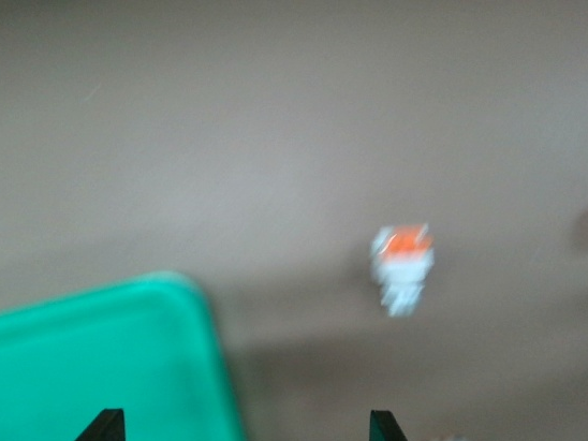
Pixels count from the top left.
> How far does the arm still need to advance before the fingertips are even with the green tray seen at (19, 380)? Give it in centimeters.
18.6 cm
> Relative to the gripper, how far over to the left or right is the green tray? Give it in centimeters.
21.0 cm to the left
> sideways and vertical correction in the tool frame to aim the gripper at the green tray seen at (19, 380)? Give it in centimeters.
21.0 cm to the left, 5.6 cm down
